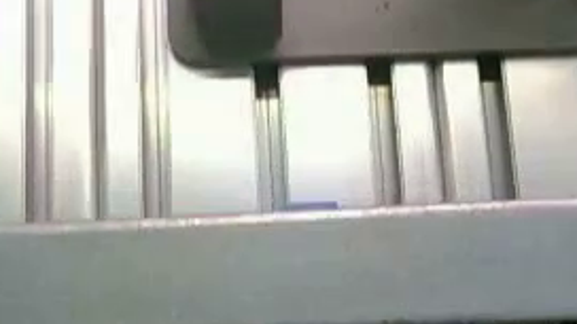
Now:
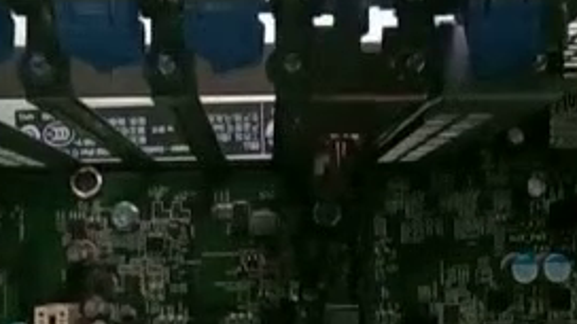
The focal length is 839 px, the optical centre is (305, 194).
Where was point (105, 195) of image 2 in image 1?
out of view
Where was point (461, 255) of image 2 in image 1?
out of view
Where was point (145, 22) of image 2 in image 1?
hidden
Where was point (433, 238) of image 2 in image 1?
out of view
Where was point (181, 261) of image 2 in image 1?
out of view
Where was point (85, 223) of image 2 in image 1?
out of view
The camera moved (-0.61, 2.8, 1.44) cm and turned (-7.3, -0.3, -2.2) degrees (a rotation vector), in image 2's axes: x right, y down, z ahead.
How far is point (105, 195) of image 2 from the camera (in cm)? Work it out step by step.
In image 1: out of view, so can't triangulate
Estimated depth ~ 24.3 cm
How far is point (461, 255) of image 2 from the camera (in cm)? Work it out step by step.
In image 1: out of view, so can't triangulate
Estimated depth ~ 24.6 cm
